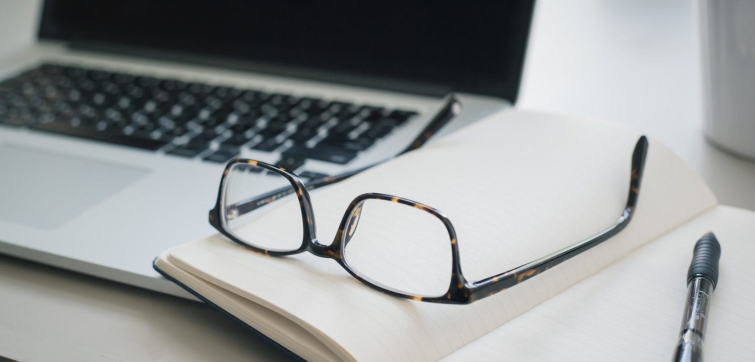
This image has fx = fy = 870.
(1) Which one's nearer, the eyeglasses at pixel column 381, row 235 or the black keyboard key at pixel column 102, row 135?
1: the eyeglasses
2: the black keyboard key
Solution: 1
